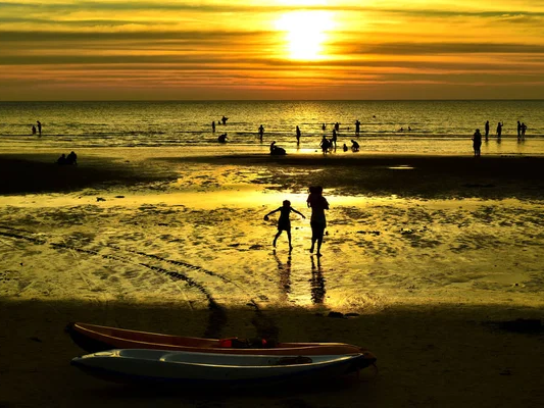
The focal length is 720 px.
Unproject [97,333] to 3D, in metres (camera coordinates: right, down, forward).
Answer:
(-2.51, 1.86, 10.47)

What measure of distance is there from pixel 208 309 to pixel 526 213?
52.3 ft

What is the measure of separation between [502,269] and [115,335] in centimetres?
1032

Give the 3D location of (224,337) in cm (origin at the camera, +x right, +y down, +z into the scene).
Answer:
(-80, 223, 1212)

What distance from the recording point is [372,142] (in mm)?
78161

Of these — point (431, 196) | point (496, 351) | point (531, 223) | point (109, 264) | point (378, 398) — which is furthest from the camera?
point (431, 196)

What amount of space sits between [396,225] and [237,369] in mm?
14855

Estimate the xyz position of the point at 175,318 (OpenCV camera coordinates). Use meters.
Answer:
(-1.79, 2.12, 13.40)

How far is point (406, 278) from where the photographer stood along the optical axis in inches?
650

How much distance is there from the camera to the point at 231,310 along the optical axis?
45.9 ft

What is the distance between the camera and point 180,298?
49.1 feet

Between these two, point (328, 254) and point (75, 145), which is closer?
point (328, 254)

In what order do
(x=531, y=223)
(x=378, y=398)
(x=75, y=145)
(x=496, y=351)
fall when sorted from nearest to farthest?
(x=378, y=398), (x=496, y=351), (x=531, y=223), (x=75, y=145)

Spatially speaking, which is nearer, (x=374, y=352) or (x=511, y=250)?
(x=374, y=352)

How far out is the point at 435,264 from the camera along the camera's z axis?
17911 millimetres

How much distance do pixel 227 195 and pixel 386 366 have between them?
21.8m

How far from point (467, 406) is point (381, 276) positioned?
762cm

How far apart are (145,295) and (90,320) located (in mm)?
2080

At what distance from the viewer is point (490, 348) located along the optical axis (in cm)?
1150

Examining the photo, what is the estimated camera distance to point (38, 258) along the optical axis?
19077mm

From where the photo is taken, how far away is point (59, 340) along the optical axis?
12108 millimetres

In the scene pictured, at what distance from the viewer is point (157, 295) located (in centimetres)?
1524

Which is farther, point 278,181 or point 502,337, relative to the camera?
point 278,181
